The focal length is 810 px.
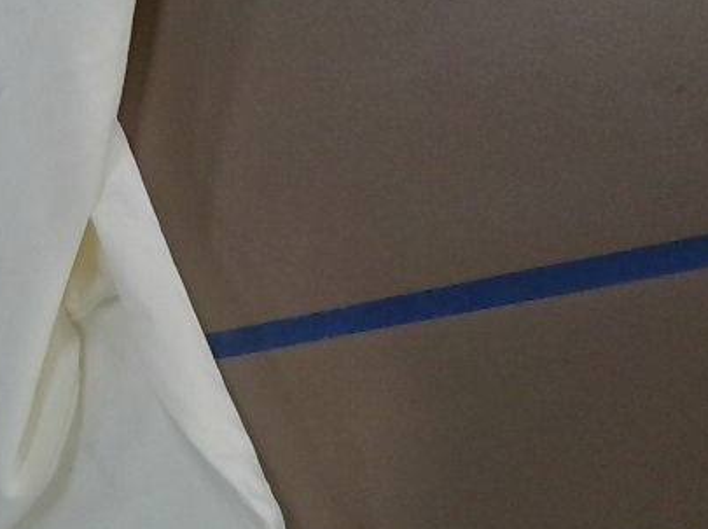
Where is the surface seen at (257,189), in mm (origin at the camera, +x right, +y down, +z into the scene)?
(-35, -28, 294)

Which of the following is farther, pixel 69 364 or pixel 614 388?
pixel 69 364

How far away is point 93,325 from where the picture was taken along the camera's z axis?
288 millimetres

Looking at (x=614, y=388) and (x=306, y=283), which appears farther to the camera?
(x=306, y=283)

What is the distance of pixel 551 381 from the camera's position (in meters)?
0.265

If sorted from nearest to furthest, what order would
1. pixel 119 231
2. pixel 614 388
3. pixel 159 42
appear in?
1. pixel 614 388
2. pixel 119 231
3. pixel 159 42

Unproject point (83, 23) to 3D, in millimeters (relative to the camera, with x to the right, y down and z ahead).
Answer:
(-98, -88, 286)

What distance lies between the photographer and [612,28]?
268 millimetres

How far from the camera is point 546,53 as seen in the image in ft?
0.894

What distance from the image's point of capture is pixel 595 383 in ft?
0.860

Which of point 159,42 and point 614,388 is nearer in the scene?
point 614,388

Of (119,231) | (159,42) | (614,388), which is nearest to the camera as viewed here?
(614,388)

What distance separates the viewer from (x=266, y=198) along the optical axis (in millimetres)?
293

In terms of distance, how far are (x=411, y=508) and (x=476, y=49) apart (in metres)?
0.157

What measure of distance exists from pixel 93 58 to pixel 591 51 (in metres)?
0.173

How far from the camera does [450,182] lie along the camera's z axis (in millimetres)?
277

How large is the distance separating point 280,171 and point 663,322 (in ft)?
0.452

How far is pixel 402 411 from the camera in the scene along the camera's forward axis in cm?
27.6

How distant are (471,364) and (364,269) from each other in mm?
48

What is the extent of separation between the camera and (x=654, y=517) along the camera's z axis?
256mm

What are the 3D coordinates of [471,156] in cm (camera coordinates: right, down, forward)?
(4.0, -3.7, 27.6)

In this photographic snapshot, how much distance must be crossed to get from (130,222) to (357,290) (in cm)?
8.5

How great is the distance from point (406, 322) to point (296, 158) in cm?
7.1
